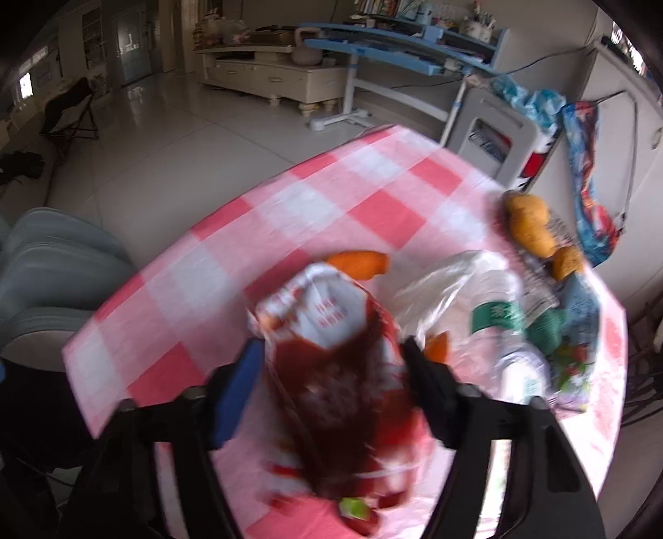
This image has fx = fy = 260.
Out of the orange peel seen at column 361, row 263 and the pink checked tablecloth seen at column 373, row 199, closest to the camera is the orange peel.
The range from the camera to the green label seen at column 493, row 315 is 12.6 cm.
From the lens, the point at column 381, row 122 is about 127.4 cm away.
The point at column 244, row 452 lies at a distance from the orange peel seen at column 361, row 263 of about 13.6 cm.
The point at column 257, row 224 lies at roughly 19.4 cm from the camera.
